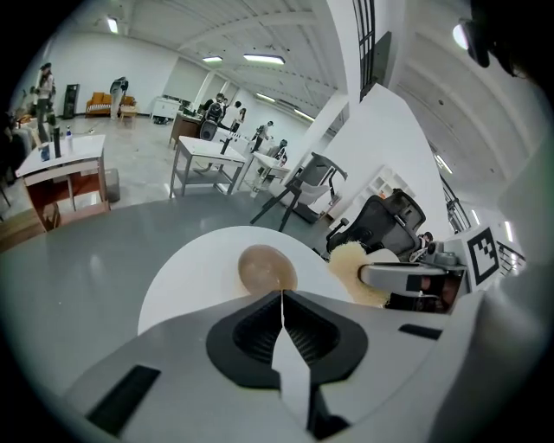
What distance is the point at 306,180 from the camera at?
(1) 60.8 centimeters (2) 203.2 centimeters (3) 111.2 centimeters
(2) 203.2 centimeters
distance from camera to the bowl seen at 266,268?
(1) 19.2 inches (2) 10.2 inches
(2) 10.2 inches
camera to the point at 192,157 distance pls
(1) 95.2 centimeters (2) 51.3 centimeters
(1) 95.2 centimeters
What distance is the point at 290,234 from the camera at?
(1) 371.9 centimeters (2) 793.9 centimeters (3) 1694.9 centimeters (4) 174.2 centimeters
(4) 174.2 centimeters
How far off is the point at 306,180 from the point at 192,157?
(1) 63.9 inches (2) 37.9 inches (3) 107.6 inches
(1) 63.9 inches
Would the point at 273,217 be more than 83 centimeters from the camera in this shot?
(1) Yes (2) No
(1) Yes
